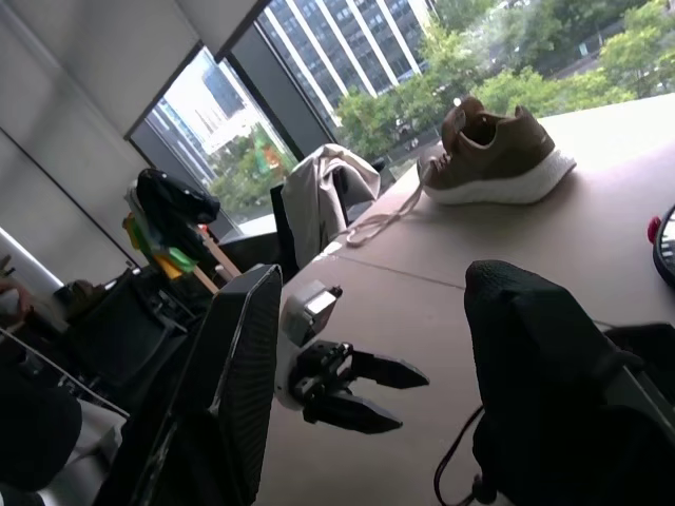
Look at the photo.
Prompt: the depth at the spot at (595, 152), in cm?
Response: 52.2 cm

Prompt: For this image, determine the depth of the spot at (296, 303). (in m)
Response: 0.328 m

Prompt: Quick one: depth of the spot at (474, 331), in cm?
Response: 9.0 cm

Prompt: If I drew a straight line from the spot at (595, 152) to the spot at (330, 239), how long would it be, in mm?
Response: 597 mm

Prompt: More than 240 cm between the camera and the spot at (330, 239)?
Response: no

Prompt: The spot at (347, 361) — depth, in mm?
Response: 386 mm

